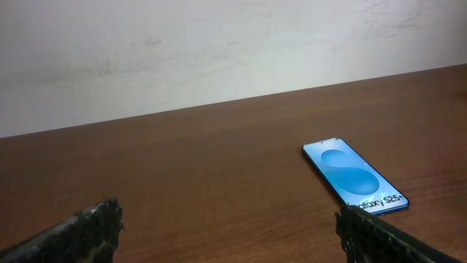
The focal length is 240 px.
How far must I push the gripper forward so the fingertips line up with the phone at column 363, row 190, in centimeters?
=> 17.7 cm
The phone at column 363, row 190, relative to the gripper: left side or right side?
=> right
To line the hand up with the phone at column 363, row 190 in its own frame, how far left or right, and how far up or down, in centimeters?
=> 17.3 cm right, 13.5 cm down
